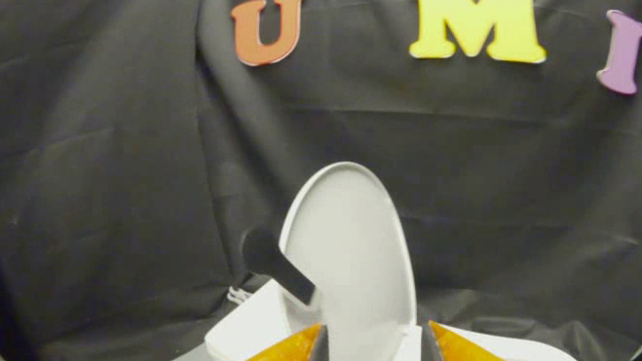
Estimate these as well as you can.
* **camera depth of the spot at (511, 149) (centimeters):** 83
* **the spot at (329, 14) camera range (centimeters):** 98
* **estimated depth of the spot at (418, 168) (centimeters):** 101
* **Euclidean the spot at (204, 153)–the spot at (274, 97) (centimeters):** 43
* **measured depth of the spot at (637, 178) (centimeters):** 60
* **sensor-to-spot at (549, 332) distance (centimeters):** 86
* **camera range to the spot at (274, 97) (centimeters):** 122
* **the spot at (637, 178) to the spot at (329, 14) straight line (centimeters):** 123
